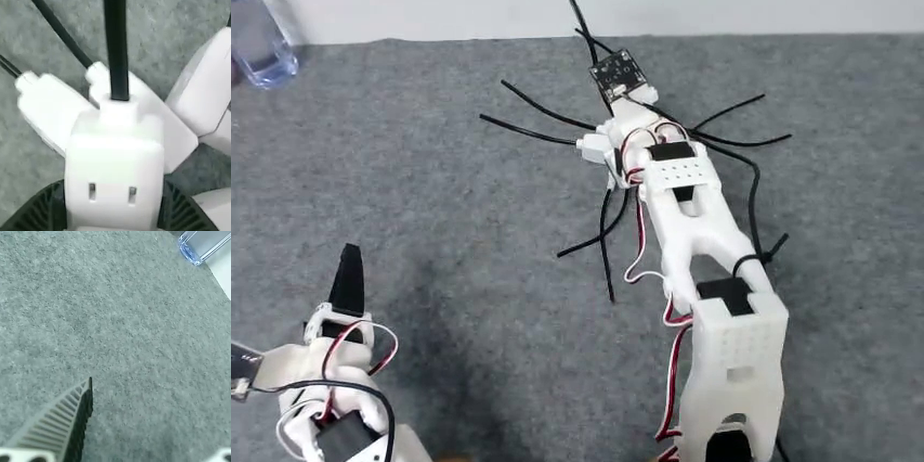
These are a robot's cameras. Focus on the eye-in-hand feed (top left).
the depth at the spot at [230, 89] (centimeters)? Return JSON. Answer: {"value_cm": 15.4}
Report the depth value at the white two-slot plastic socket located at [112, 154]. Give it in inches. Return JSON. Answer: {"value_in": 3.9}
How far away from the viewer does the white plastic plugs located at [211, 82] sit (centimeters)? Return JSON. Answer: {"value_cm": 15.1}
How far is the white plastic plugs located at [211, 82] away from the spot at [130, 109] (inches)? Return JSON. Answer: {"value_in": 2.6}
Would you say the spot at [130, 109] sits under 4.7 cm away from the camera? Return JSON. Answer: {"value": false}
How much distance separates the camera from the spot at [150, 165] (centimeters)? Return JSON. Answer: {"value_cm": 10.0}
